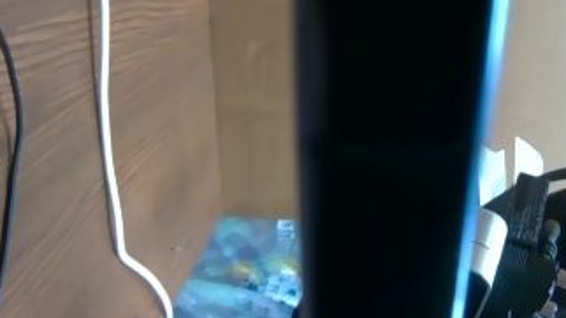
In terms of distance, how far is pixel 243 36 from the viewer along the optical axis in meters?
0.97

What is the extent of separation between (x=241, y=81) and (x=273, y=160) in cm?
15.2

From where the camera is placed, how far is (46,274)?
1.663 ft

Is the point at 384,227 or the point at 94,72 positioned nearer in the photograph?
the point at 384,227

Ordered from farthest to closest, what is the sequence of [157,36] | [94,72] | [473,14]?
[157,36], [94,72], [473,14]

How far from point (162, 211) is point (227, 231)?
0.35m

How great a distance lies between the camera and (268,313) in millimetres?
1164

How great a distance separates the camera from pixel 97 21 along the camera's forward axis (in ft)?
1.90

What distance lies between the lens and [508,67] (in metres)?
0.93

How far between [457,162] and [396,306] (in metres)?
0.01

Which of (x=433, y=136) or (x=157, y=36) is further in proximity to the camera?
(x=157, y=36)

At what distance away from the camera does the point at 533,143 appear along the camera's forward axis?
0.96 m

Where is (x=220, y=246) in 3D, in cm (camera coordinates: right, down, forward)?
(-11.8, 17.1, 112.1)

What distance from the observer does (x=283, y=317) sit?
3.813 ft

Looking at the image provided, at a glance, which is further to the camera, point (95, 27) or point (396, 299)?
point (95, 27)

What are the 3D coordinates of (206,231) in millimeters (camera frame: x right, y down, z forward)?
(-125, 122, 976)

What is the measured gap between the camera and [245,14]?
956 millimetres

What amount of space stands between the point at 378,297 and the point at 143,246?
691 mm

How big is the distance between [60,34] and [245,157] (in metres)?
0.55

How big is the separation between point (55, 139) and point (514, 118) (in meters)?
0.74

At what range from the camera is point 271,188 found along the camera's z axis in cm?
105.8

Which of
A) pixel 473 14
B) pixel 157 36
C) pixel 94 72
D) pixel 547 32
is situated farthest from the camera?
pixel 547 32

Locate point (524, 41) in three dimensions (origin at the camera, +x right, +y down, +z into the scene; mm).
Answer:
(396, -193, 905)
